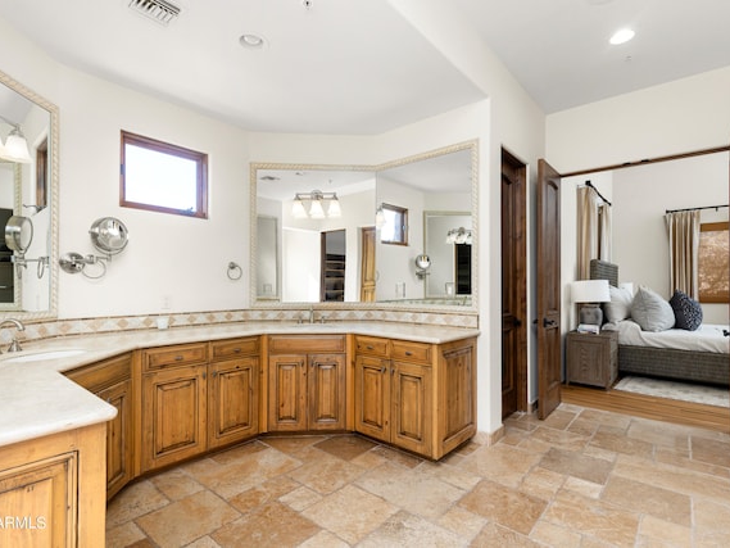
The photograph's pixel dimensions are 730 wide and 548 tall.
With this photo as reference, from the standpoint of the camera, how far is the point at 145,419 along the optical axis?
240cm

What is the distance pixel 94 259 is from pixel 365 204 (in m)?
2.19

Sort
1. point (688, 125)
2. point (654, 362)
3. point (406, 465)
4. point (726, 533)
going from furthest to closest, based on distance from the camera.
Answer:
point (654, 362), point (688, 125), point (406, 465), point (726, 533)

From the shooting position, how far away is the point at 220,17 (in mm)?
2135

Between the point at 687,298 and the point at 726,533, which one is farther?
the point at 687,298

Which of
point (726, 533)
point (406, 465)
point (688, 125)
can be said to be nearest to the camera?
point (726, 533)

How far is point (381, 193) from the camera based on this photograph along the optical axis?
12.1ft

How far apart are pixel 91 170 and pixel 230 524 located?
2.40 metres

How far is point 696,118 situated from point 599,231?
3.18m

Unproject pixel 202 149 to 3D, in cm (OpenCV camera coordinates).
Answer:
(-137, -105, 333)

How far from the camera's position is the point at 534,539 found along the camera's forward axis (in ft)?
6.22

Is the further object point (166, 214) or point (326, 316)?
point (326, 316)

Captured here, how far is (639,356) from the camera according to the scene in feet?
15.8

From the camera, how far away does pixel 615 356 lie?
15.5 ft

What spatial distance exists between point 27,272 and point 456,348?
2.72 meters

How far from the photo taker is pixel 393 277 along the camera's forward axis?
362 cm

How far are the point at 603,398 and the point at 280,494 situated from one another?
354 cm

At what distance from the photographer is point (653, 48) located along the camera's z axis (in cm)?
293

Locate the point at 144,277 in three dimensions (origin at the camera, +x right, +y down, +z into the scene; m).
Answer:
(-1.65, 0.03, 2.94)

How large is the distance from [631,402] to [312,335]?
11.1 ft

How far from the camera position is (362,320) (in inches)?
147

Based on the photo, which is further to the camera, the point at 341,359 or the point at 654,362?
the point at 654,362

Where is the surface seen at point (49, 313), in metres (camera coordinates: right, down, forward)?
(-1.97, 0.25, 2.46)
